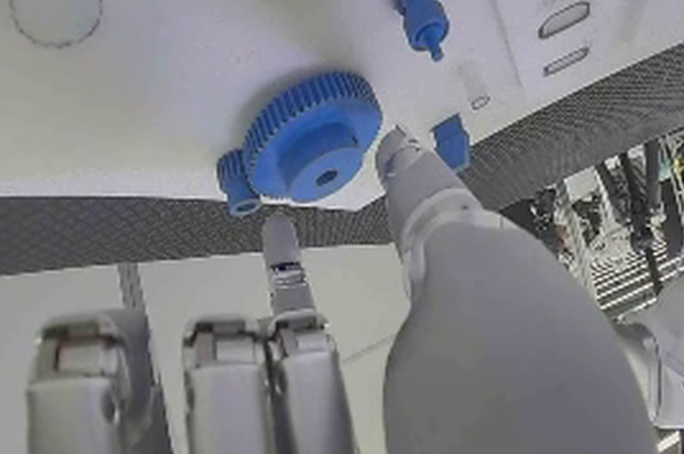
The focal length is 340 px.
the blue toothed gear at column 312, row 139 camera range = 13.3 centimetres.
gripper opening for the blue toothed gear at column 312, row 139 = 5.8 centimetres.
